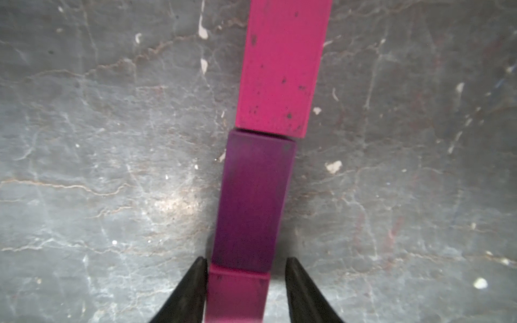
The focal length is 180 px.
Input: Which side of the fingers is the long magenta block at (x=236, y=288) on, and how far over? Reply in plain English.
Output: Around 0.7cm to the left.
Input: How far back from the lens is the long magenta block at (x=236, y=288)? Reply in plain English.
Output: 8.5cm from the camera.
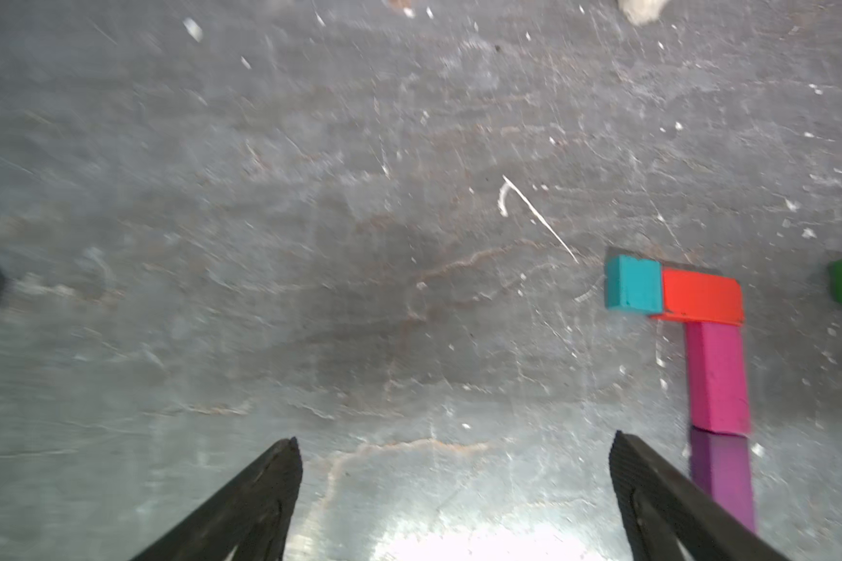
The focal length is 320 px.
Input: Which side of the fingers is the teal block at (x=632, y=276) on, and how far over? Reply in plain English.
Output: Around 10.9cm to the right.
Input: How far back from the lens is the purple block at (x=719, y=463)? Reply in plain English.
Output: 18.9cm from the camera.
